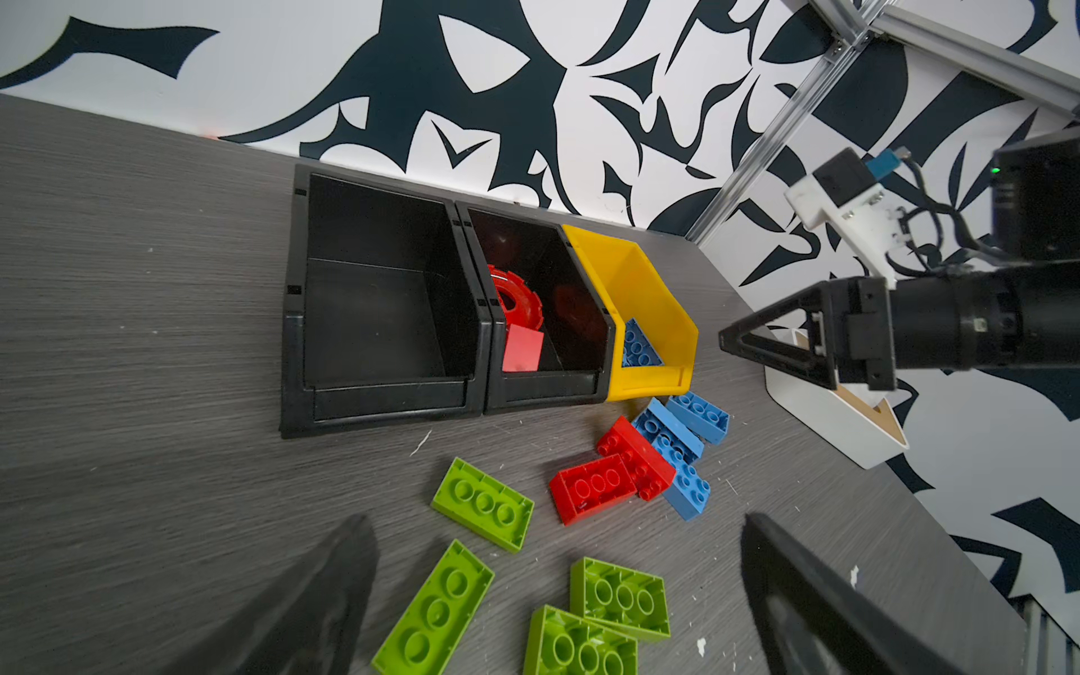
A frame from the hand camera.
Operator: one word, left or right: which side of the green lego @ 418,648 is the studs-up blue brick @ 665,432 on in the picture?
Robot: right
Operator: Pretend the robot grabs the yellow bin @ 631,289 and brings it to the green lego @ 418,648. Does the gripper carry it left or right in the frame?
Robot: left
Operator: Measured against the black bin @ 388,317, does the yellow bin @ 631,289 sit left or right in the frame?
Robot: right
